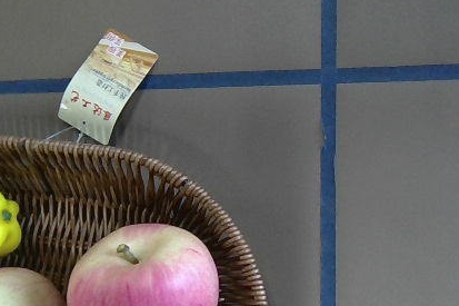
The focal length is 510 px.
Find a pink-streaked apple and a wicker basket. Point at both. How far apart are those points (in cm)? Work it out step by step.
Pink-streaked apple: at (142, 288), depth: about 26.2 cm
Wicker basket: at (76, 191), depth: about 34.6 cm
Gap across the image: about 8.6 cm
Depth gap = 34.6 - 26.2 = 8.4 cm
Distance = sqrt(gap across the image^2 + depth gap^2) = sqrt(8.6^2 + 8.4^2) = 12.0 cm
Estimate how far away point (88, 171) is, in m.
0.328
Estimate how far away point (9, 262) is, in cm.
35.8
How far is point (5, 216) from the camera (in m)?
0.320
